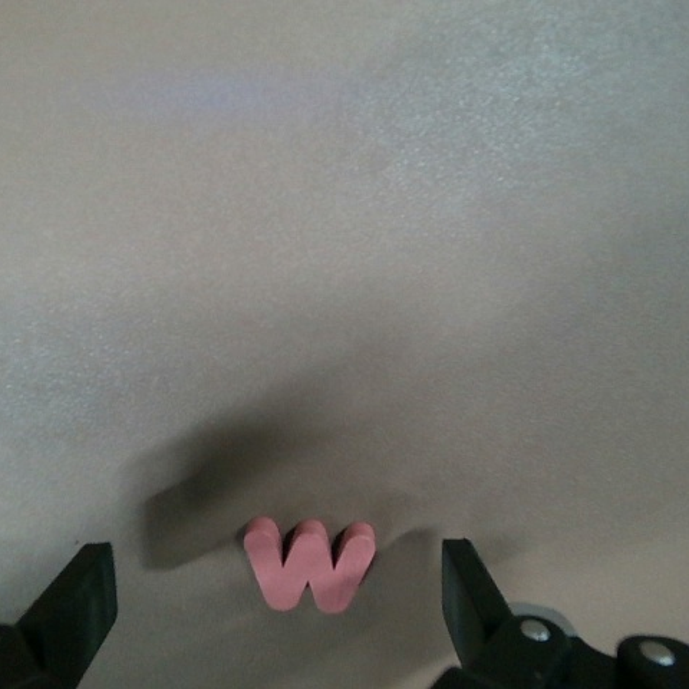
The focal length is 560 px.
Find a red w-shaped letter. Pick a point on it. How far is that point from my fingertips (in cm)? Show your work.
Where the fingertips would meet: at (279, 548), depth ≈ 16.4 cm
Red w-shaped letter: at (282, 577), depth ≈ 15.3 cm
Forward = object depth − fingertip depth = 15.3 − 16.4 = -1.1 cm
Right of the fingertips ≈ 0.1 cm
Down from the fingertips ≈ 0.4 cm
Distance = √(forward² + right² + down²) = √((-1.1)² + 0.1² + 0.4²) = 1.2 cm
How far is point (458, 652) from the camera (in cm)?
13.2
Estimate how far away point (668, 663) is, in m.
0.091
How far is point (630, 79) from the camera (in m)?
0.137
